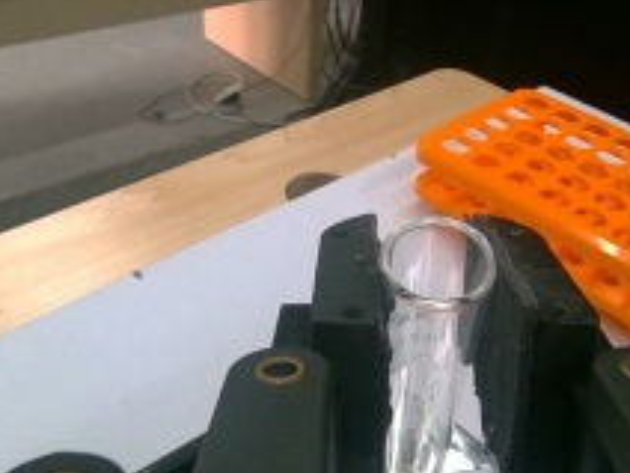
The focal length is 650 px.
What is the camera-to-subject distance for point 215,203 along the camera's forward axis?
1.427 ft

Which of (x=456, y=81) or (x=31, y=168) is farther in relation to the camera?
(x=31, y=168)

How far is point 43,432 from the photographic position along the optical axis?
10.64 inches

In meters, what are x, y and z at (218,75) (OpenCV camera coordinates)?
(-0.305, -0.515, 2.124)

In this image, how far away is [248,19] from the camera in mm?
2061

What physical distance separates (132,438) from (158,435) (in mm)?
11

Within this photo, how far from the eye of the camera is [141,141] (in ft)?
5.843

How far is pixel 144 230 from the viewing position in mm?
410

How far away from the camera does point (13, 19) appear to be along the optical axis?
1372 mm

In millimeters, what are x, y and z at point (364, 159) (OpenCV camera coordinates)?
(38, -58, 488)

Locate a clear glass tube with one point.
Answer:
(429,352)

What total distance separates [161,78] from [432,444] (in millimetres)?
2109

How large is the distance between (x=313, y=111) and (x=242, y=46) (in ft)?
1.328

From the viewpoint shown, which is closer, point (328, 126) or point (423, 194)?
point (423, 194)

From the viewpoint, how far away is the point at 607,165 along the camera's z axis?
0.368 m

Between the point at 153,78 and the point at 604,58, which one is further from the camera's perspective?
the point at 153,78

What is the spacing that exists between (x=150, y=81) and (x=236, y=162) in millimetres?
1706

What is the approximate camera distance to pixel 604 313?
334mm
